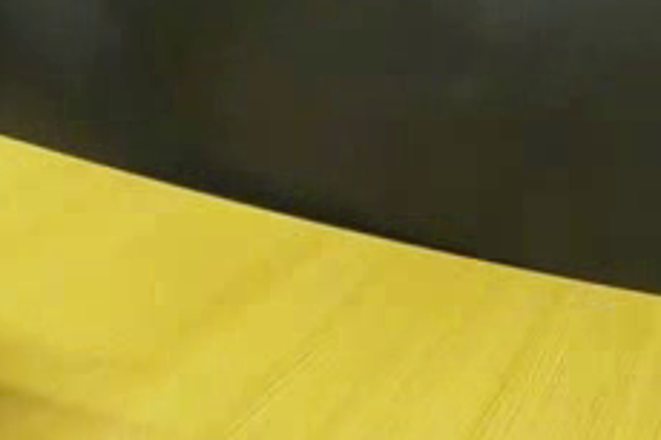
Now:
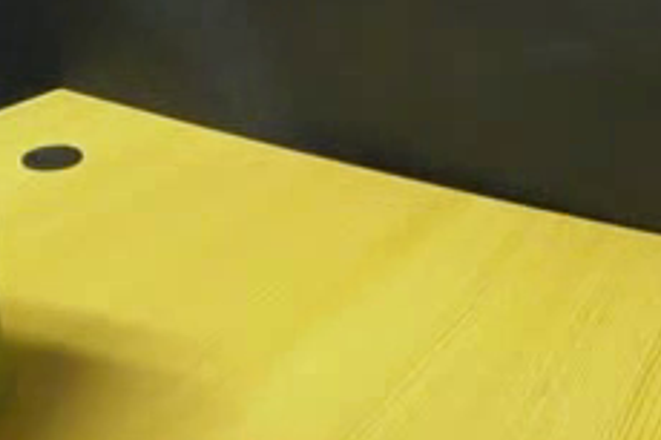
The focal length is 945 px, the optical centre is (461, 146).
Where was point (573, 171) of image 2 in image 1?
[435, 205]
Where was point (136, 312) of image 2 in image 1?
[8, 336]
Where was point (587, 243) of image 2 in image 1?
[445, 276]
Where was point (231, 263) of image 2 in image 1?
[99, 294]
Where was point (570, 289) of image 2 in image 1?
[422, 321]
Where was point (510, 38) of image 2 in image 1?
[372, 77]
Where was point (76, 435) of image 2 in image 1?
out of view
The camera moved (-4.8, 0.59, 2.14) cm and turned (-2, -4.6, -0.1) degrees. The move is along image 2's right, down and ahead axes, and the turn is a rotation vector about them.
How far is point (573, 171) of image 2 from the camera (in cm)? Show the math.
Same point in image 1: (435, 205)
Lens distortion: too large to triangulate
Depth ~ 74.5 cm
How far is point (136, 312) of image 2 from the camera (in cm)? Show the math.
Same point in image 1: (8, 336)
Lens distortion: too large to triangulate
Depth ~ 55.7 cm
